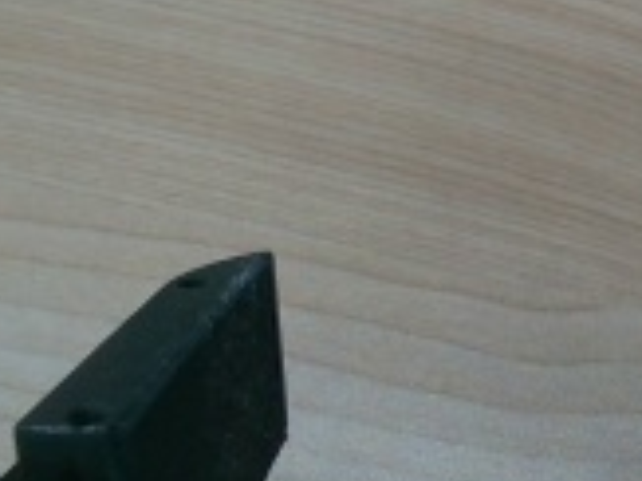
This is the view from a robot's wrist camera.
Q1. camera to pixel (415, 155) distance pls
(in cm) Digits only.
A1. 16.7

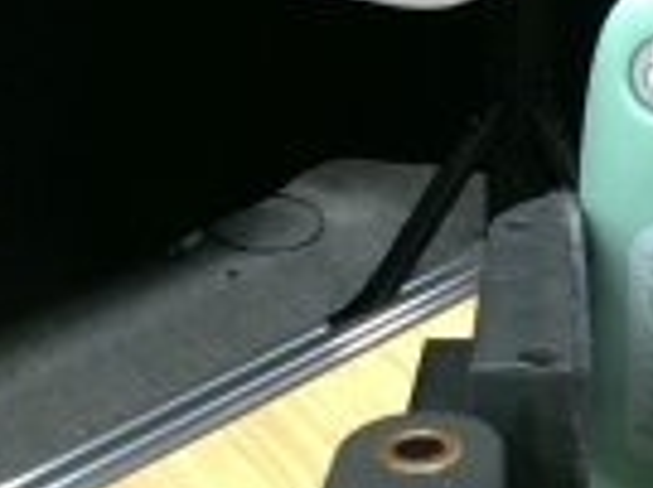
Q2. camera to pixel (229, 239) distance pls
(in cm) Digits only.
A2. 191.8

